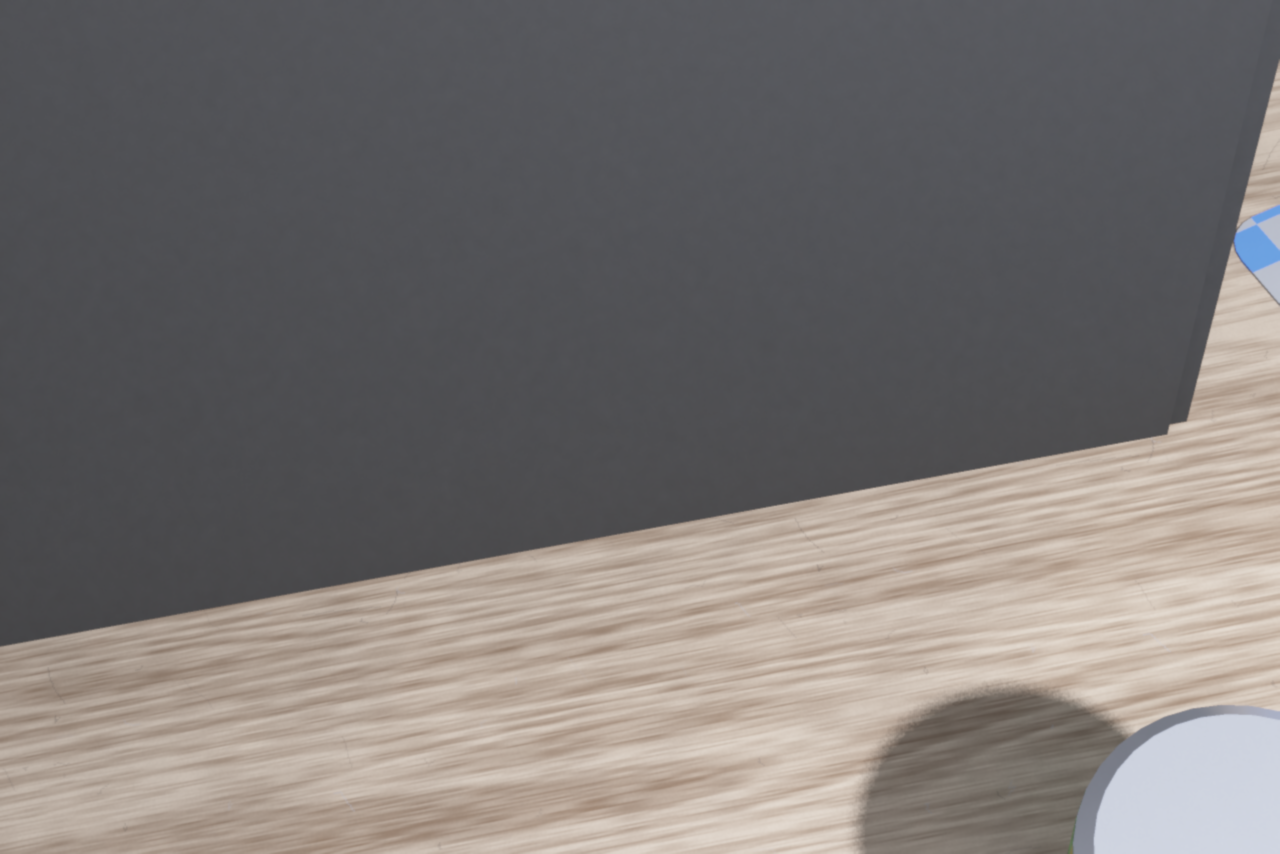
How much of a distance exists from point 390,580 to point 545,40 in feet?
0.767

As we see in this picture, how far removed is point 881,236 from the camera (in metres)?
0.429

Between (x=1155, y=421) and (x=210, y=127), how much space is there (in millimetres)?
309

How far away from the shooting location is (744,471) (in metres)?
0.515

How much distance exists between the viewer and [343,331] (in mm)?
433

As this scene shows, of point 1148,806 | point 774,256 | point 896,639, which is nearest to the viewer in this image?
point 1148,806

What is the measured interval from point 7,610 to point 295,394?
5.83 inches

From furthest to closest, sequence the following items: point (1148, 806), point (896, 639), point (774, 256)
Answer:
point (896, 639), point (774, 256), point (1148, 806)

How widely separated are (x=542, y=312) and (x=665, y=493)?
0.104 m

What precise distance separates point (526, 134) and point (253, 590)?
22.1 centimetres

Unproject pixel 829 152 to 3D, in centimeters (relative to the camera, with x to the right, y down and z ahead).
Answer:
(4.6, -6.7, 40.0)

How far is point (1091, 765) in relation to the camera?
474 mm

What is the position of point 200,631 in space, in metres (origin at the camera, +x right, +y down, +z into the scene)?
(-0.144, 0.067, 0.539)

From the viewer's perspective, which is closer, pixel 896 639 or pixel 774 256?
pixel 774 256

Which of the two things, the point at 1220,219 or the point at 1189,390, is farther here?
the point at 1189,390

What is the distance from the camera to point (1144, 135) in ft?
1.343

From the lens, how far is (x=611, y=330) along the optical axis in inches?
17.60

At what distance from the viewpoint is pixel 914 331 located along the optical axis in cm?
46.5

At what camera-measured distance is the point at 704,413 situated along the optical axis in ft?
1.594

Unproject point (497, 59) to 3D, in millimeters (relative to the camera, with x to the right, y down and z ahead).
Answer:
(-31, -81, 362)

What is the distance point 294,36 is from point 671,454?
19.6 cm

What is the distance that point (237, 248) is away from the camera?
15.79 inches

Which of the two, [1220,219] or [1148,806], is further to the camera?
[1220,219]
